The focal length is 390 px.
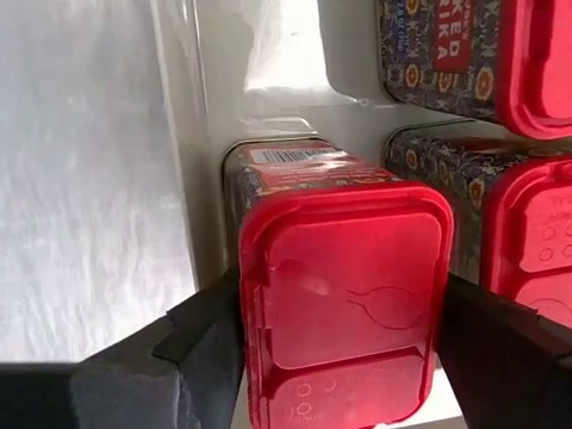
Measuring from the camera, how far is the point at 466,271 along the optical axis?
4.00 inches

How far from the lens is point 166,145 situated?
151 mm

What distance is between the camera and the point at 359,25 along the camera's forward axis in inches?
5.71

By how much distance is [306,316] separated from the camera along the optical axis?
8.1 cm

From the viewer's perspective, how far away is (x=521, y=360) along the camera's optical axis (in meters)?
0.066

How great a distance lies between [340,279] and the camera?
8.0 centimetres

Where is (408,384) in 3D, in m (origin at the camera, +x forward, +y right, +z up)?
(0.093, 0.030, -0.041)

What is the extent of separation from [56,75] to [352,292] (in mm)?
128

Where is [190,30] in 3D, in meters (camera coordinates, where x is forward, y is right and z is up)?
(0.138, -0.034, 0.065)

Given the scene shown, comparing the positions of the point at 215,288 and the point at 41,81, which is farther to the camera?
the point at 41,81

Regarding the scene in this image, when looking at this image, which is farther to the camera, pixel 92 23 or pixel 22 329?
pixel 22 329

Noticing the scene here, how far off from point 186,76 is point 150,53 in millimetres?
15

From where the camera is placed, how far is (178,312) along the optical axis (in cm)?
7.7

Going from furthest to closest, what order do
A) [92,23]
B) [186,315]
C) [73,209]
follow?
[73,209]
[92,23]
[186,315]

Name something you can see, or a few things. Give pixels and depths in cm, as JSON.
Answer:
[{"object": "cap", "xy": [257, 322], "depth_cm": 8.0}]

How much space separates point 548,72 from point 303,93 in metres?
0.091

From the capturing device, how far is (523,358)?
0.214 feet

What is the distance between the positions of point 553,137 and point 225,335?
8.4 centimetres
